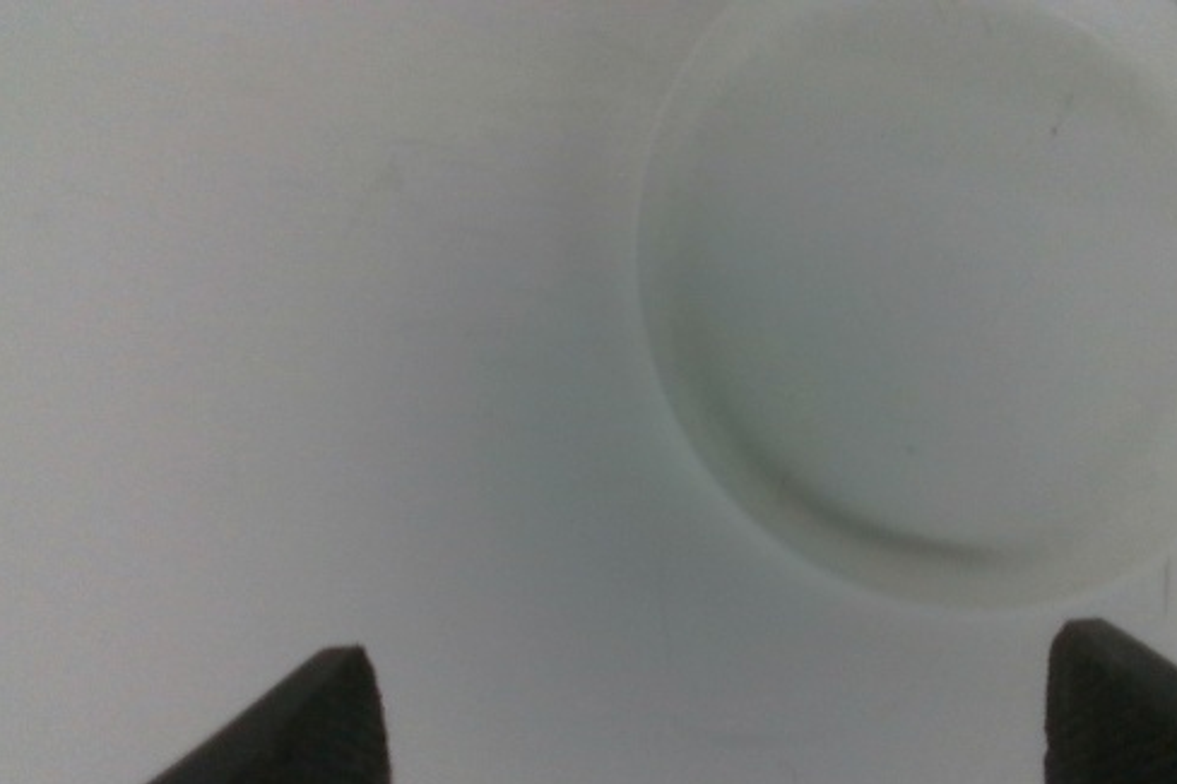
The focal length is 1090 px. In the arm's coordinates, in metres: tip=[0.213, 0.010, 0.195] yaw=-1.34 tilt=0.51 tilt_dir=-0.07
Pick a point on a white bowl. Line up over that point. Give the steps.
White bowl: at (971, 289)
Spot straight below the gripper: (614, 614)
Error right in the picture: about 0.102 m
Error up in the picture: about 0.085 m
Picture right, in the arm's axes = (cos(yaw), sin(yaw)) = (cos(-1.34), sin(-1.34)) = (0.229, -0.973)
Picture up, in the arm's axes = (-sin(yaw), cos(yaw)) = (0.973, 0.229)
Move = error right * picture right + error up * picture up = 0.102 * (0.229, -0.973) + 0.085 * (0.973, 0.229) = (0.106, -0.080) m
Target = tip + move = (0.213, 0.010) + (0.106, -0.080) = (0.319, -0.070) m
Length of the move = sqrt(0.106^2 + (-0.080)^2) = 0.133 m
Lined up before the move (within 0.02 m)? 0.133 >= 0.02, so no
